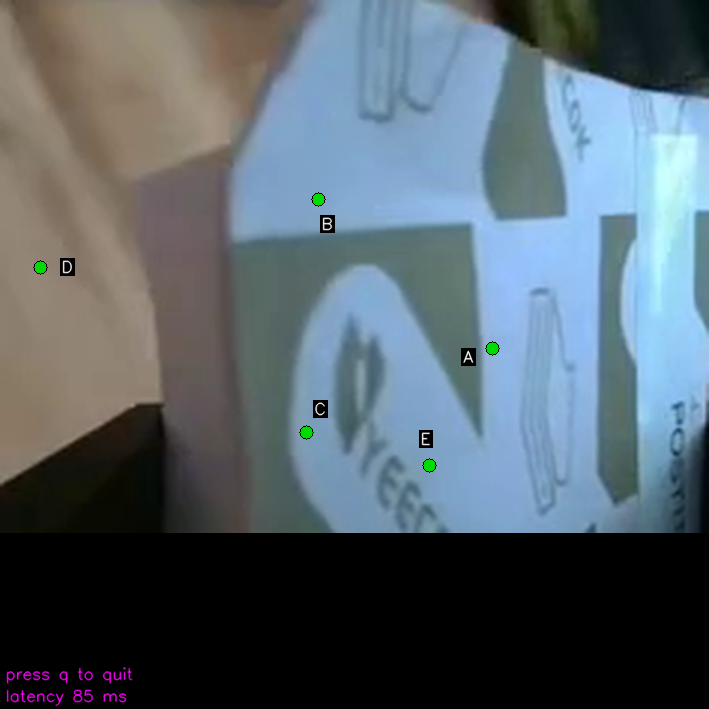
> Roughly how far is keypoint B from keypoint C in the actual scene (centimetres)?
around 1.8 cm
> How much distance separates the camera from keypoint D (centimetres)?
around 25.4 cm
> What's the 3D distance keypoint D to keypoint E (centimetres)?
around 19.7 cm
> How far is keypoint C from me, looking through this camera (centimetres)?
around 7.4 cm
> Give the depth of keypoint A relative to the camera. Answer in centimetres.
around 8.2 cm
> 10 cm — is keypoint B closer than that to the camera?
yep
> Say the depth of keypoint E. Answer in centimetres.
around 7.9 cm
